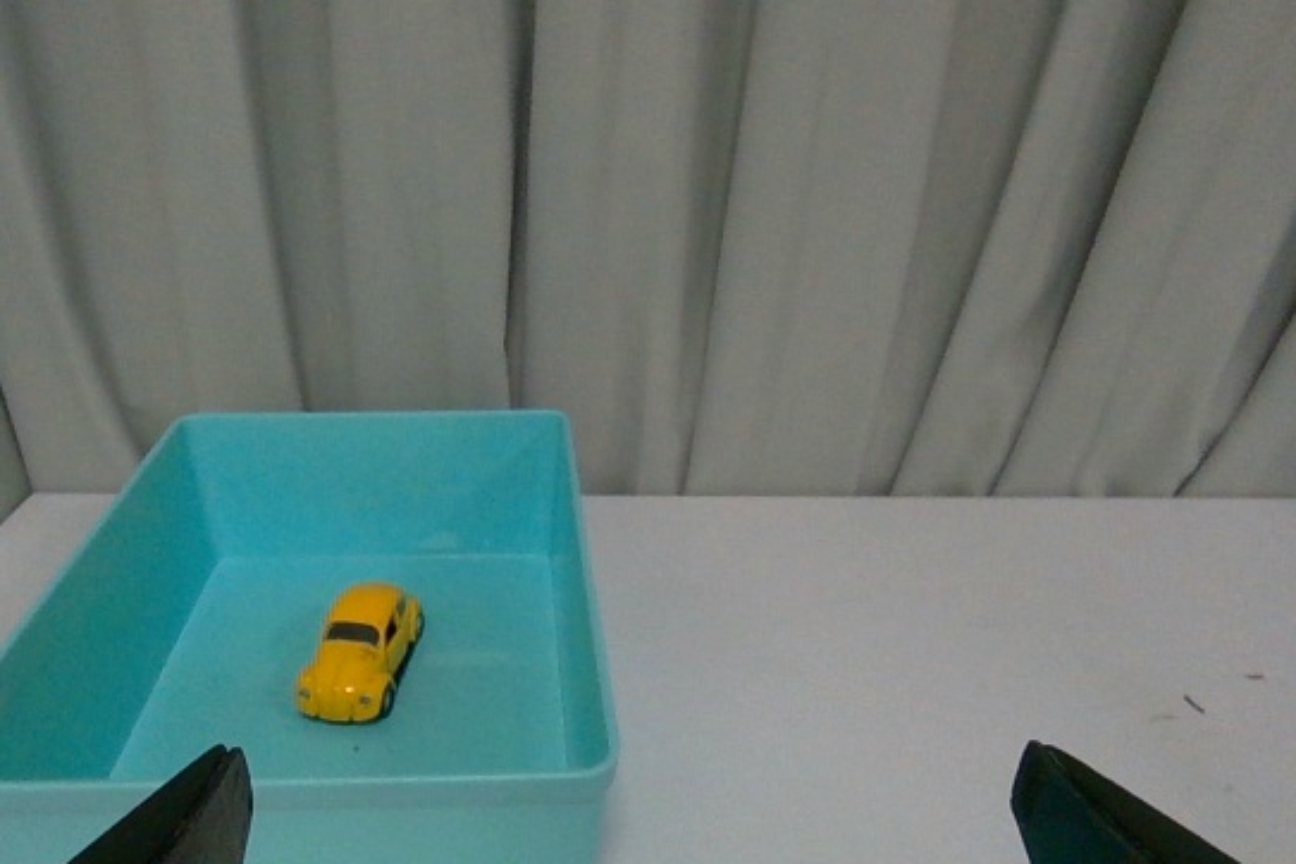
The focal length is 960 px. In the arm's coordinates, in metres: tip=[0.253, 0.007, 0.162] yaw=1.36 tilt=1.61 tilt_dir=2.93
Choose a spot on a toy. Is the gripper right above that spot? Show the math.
Toy: pixel (375, 621)
Going straight down, the gripper lands: below the picture
Gap right in the picture: about -0.082 m
Gap up in the picture: about 0.333 m
Picture right, in the arm's axes = (cos(yaw), sin(yaw)) = (cos(1.36), sin(1.36)) = (0.209, 0.978)
Picture up, in the arm's axes = (-sin(yaw), cos(yaw)) = (-0.978, 0.209)
Move = gap right * picture right + gap up * picture up = -0.082 * (0.209, 0.978) + 0.333 * (-0.978, 0.209) = (-0.343, -0.011) m
Goal = tip + move = (0.253, 0.007) + (-0.343, -0.011) = (-0.090, -0.004) m
Distance to move = sqrt((-0.343)^2 + (-0.011)^2) = 0.343 m
Lined up (within 0.02 m)? 0.343 >= 0.02, so no
